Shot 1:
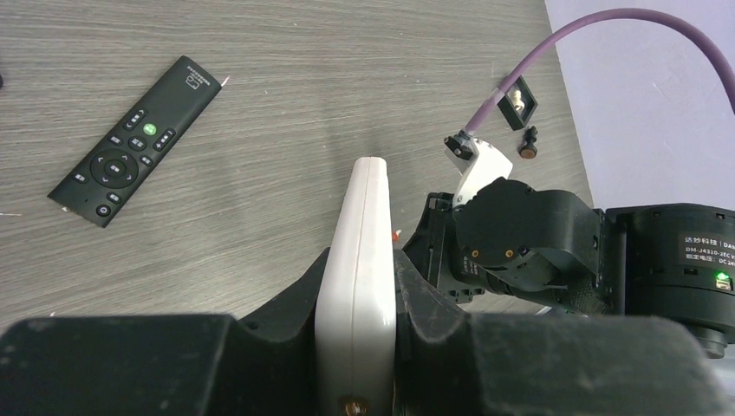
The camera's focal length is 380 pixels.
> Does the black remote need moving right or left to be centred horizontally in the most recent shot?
right
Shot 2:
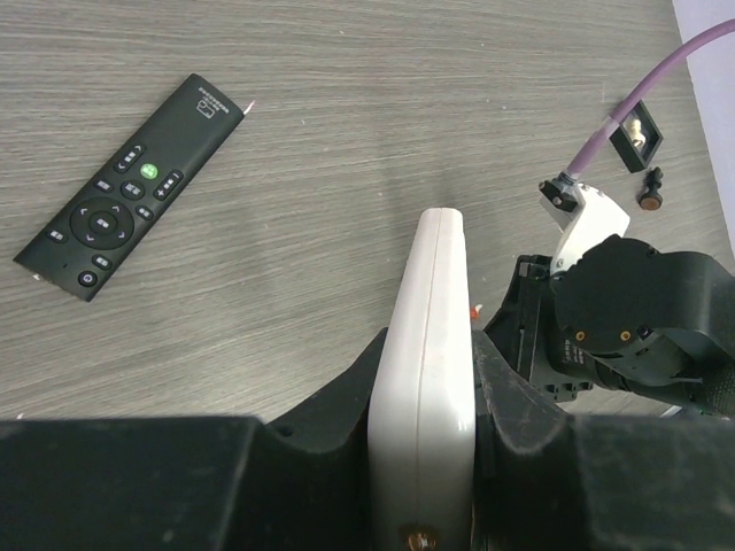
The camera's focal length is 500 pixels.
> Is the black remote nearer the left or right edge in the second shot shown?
left
